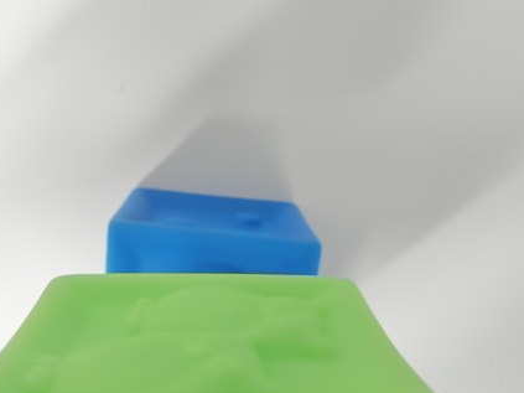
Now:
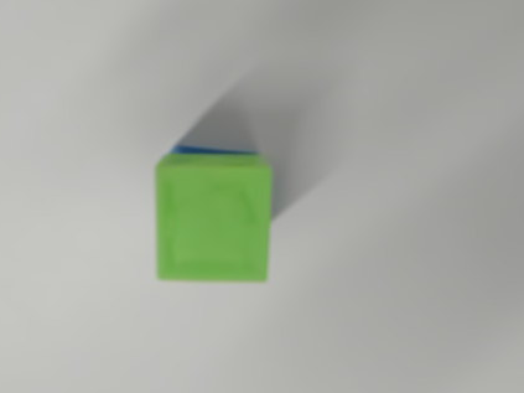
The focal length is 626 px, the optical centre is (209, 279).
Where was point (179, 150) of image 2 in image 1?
[143, 195]
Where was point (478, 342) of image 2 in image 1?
out of view
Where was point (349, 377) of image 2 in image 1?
out of view
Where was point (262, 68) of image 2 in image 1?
[303, 44]
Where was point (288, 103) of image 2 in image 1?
[352, 111]
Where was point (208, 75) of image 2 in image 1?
[199, 56]
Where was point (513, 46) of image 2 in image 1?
out of view
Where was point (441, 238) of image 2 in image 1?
out of view
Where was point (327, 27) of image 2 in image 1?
out of view
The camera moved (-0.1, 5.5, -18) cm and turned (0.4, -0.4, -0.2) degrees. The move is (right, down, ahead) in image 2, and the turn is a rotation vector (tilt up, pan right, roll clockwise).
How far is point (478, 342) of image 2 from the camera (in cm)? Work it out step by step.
In image 1: out of view, so can't triangulate
Estimated depth ≈ 42.3 cm
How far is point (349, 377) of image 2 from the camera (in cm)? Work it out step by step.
In image 1: out of view, so can't triangulate
Estimated depth ≈ 43.1 cm
